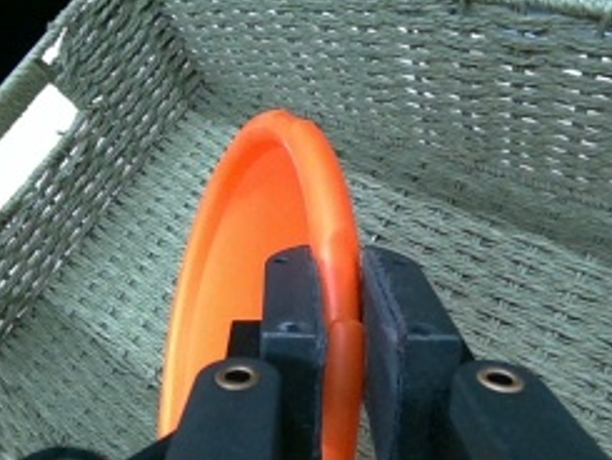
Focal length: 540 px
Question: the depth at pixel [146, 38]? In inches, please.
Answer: 14in

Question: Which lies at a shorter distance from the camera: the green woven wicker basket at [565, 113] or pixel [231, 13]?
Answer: the green woven wicker basket at [565, 113]

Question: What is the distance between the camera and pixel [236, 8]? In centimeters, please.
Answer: 31cm

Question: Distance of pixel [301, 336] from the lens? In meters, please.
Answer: 0.07m

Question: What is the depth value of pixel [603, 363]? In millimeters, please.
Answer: 243mm

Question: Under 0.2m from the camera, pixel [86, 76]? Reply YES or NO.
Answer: NO

